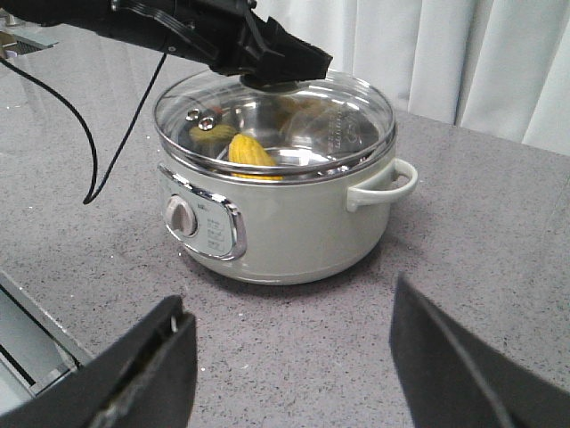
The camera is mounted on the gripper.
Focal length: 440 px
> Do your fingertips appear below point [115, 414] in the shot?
no
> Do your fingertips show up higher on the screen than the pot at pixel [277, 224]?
no
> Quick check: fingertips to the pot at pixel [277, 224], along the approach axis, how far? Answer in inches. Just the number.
9.6
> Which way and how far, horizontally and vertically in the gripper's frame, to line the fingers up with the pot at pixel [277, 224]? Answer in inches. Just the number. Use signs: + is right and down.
-0.4, 3.0
